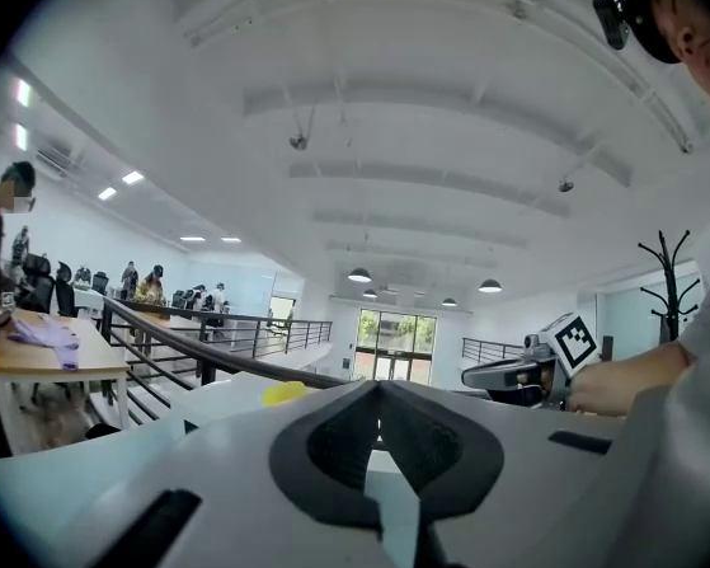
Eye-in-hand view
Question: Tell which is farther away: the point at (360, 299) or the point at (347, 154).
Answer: The point at (360, 299)

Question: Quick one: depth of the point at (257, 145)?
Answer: Approx. 2.34 meters

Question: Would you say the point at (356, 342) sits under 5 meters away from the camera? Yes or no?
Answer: No

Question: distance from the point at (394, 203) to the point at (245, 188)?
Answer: Approx. 2.69 meters

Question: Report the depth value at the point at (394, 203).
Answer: Approx. 3.70 meters

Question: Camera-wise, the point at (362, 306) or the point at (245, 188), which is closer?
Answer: The point at (245, 188)

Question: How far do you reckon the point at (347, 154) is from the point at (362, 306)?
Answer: Approx. 5.79 meters

